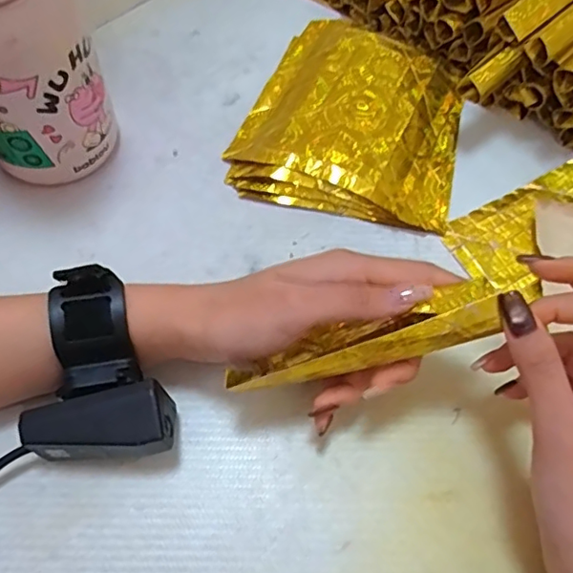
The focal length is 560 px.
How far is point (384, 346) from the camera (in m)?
0.25
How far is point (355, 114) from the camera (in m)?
0.39
